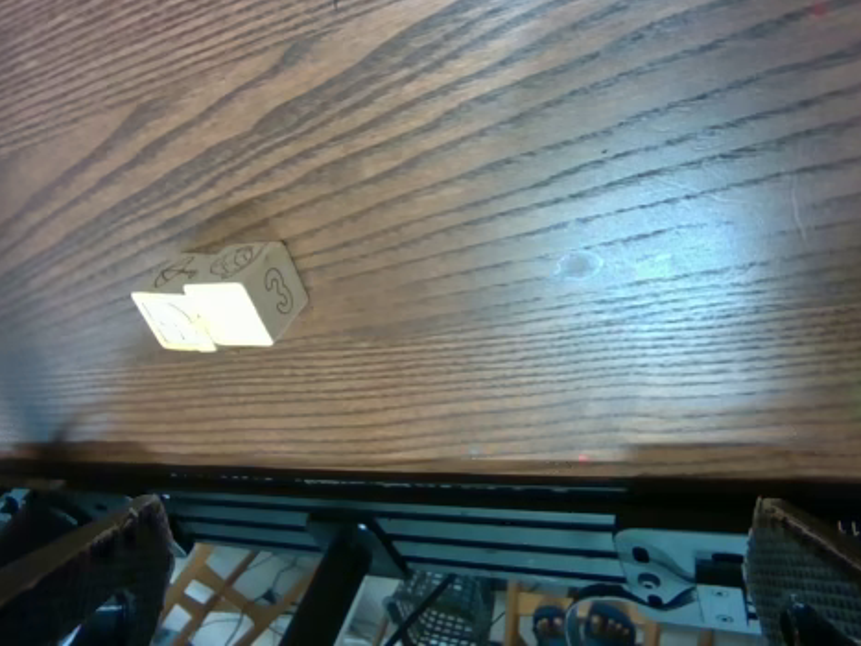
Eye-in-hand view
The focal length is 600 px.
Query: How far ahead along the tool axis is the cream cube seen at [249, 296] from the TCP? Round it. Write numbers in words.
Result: thirteen centimetres
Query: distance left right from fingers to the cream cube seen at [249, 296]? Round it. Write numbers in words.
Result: left eight centimetres
